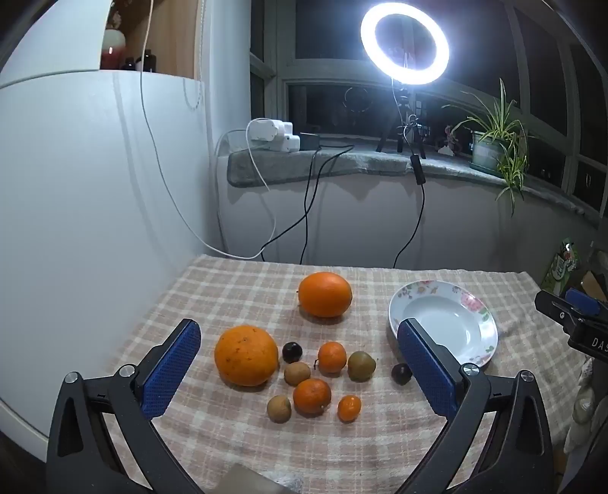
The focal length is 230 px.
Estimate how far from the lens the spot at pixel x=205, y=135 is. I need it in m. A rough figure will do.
0.47 m.
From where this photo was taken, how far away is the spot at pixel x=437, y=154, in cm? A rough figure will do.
Depth: 77 cm.
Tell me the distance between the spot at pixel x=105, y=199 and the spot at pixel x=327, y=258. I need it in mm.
My estimate is 520 mm.
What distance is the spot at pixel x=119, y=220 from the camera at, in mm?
The spot at pixel x=119, y=220 sits about 265 mm away.
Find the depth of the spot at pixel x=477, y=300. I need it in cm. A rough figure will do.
Maybe 29 cm.
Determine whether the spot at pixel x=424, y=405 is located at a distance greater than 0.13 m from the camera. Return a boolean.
true
